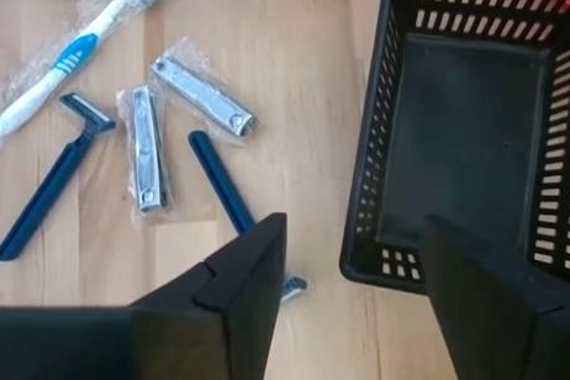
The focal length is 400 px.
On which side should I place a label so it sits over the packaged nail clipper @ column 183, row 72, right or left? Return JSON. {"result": "left"}
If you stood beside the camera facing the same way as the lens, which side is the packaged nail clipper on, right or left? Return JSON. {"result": "left"}
